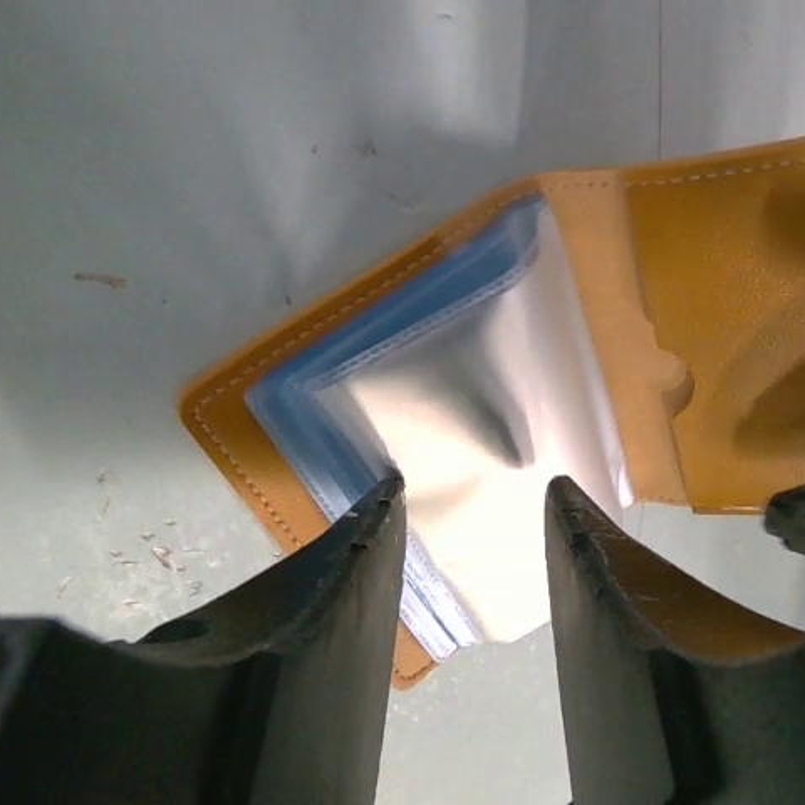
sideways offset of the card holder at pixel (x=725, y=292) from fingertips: Right 5 cm
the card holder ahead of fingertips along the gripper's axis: 3 cm
